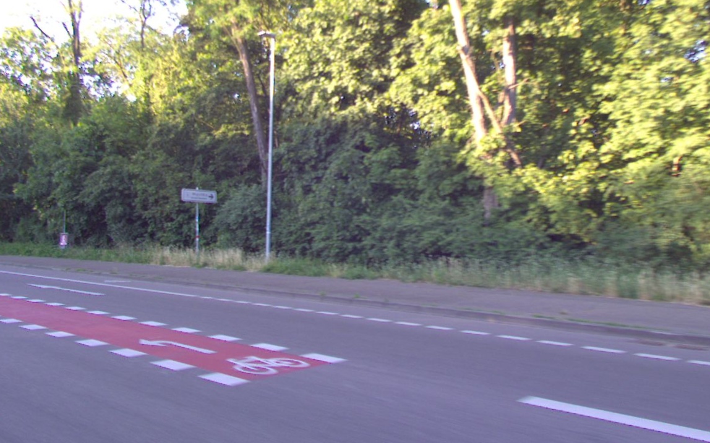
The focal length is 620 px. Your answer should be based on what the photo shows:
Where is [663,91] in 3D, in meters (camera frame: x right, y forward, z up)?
(8.40, 16.68, 3.44)

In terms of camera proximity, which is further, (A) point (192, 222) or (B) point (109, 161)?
(B) point (109, 161)

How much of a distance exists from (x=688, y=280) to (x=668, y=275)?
1.79 feet

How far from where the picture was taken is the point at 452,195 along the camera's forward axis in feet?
63.9

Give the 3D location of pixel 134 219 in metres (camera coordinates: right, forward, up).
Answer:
(-11.12, 31.34, 0.12)

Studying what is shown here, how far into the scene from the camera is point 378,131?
23092 millimetres

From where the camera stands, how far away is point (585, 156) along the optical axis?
19.4m

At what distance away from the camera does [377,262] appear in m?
20.4

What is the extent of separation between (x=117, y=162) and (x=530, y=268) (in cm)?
2252

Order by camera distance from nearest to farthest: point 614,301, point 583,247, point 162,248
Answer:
point 614,301 < point 583,247 < point 162,248

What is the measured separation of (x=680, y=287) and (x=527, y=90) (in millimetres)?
8512

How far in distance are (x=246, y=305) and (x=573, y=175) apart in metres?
10.2

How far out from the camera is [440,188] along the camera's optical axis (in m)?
19.1

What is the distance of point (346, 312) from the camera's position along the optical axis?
1279 cm

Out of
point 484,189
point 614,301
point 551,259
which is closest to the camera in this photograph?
point 614,301

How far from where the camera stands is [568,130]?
19.1 meters

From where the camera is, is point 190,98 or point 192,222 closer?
point 192,222

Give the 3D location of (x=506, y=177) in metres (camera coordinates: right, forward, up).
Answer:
(4.17, 16.97, 1.20)

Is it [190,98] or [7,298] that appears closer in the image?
[7,298]

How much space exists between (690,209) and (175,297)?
12.9m

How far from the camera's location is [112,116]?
3656cm

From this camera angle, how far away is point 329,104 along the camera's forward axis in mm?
24608

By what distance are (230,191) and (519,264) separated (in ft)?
46.2
